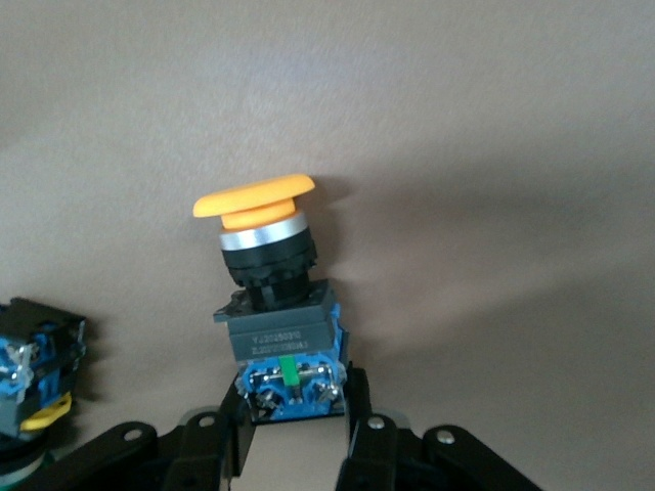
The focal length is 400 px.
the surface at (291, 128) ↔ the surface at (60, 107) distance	8.8 cm
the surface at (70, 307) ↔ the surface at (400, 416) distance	14.1 cm
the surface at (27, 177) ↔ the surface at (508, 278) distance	18.8 cm
